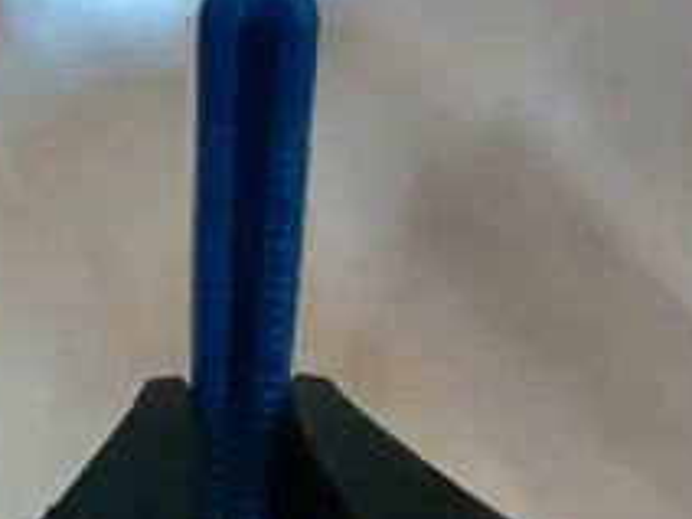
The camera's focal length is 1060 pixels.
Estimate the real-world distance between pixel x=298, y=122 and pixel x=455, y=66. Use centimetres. Approximately 12 centimetres
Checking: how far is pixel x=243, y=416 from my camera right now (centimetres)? Approximately 10 centimetres
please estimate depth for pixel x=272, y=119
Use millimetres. Approximately 90 millimetres
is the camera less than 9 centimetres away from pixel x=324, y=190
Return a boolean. False
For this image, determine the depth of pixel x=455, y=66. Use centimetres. Approximately 21 centimetres
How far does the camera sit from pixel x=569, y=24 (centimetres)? Approximately 21 centimetres
